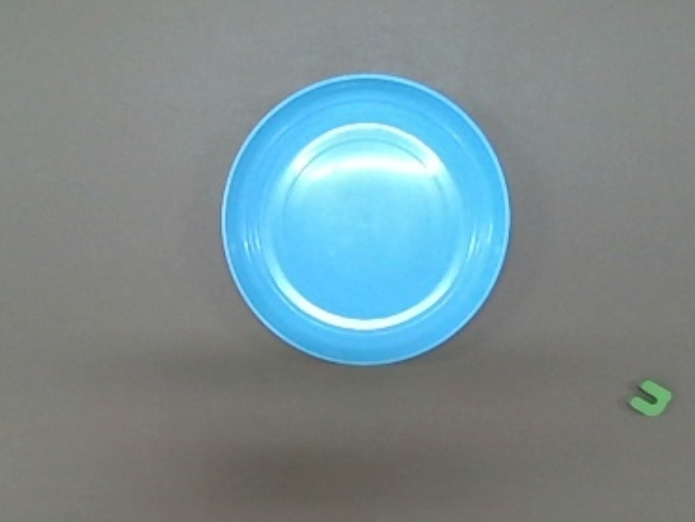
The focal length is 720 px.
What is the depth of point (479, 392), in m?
0.538
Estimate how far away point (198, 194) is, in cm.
52.2
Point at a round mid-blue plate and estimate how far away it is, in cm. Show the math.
Position in the image: (367, 207)
Edge pixels: (366, 75), (366, 364)
Size in pixels = 364 − 75 = 289 px
True size ≈ 19.7 cm
Depth = focal length × true size ÷ size in pixels = 720 × 19.7 ÷ 289 = 49.1 cm
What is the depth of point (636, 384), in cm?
53.0
